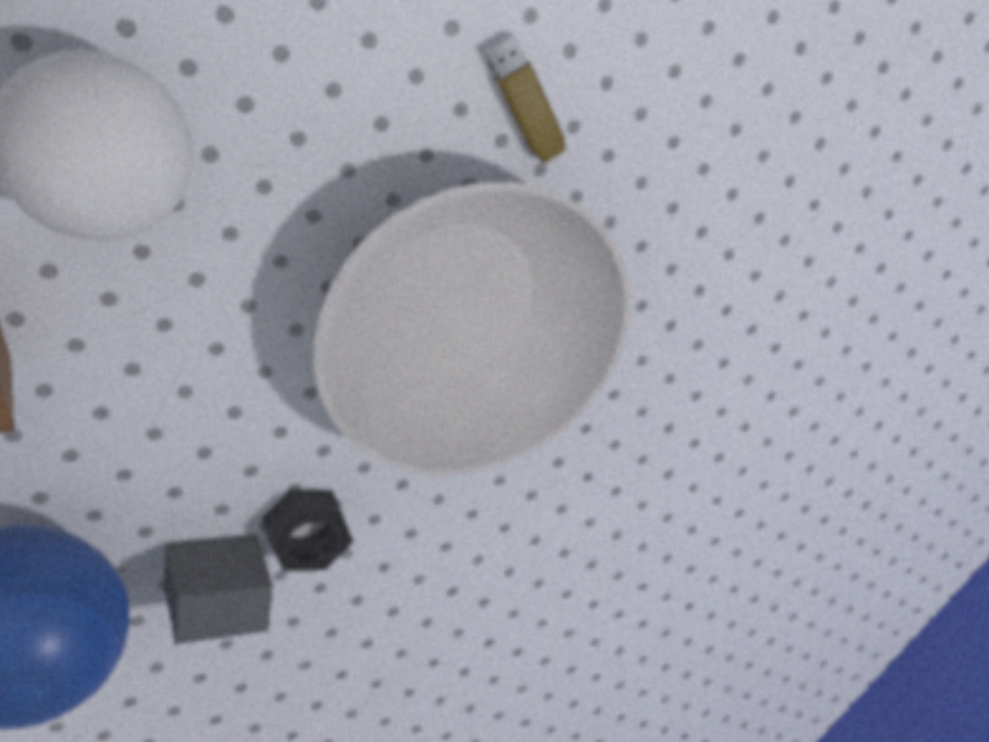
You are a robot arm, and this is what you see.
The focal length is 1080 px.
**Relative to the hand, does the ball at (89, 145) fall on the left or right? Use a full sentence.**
In this image, the ball at (89, 145) sits on the gripper's left.

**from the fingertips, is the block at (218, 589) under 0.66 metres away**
yes

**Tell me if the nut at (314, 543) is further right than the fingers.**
no

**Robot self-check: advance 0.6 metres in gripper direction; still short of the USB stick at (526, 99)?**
no

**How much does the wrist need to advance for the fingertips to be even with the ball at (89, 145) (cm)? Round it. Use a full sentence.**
The forward offset of the ball at (89, 145) from the gripper's fingertips along the approach axis is 23 centimetres.

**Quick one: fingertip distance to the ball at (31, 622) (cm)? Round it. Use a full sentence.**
Right now, the ball at (31, 622) is 34 centimetres from the gripper tips.

